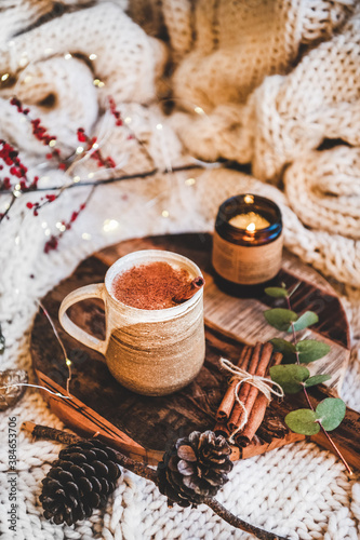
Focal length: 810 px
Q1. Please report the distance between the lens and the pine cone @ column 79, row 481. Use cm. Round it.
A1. 63 centimetres

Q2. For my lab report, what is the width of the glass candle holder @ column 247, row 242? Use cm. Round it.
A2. 6 centimetres

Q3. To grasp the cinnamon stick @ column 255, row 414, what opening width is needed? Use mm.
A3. 11 millimetres

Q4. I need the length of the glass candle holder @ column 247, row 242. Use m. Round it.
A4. 0.09 metres

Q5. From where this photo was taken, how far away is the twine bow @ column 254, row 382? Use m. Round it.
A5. 0.69 metres

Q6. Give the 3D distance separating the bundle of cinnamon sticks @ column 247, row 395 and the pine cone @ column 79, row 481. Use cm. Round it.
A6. 16 centimetres

